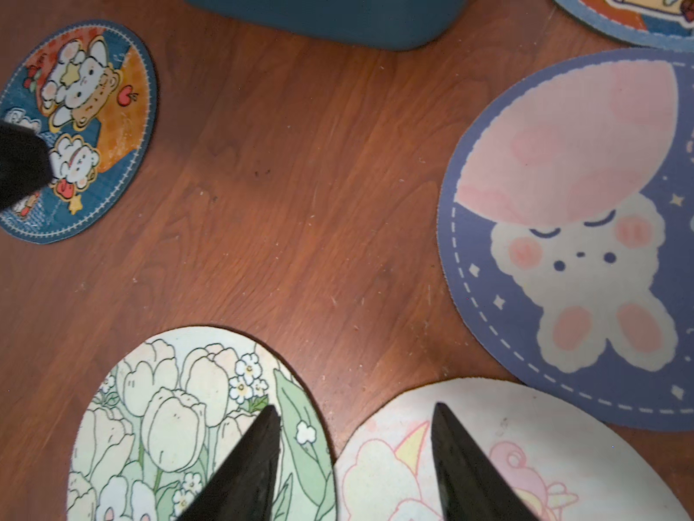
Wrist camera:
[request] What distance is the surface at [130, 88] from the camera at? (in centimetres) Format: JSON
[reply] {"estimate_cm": 23.1}
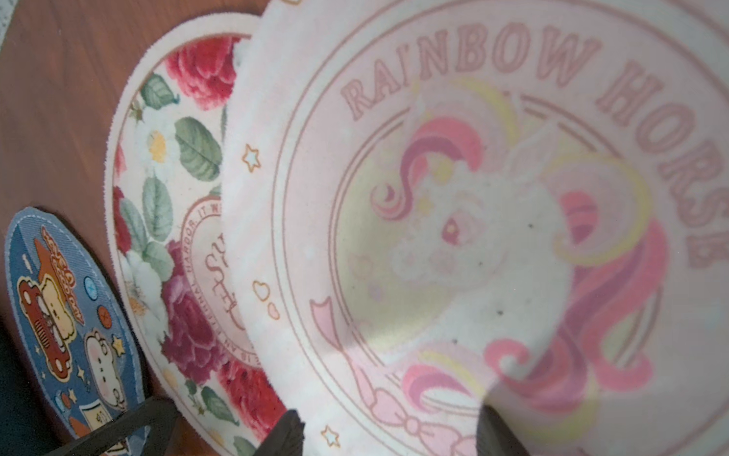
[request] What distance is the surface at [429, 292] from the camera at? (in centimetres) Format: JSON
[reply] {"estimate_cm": 9.3}
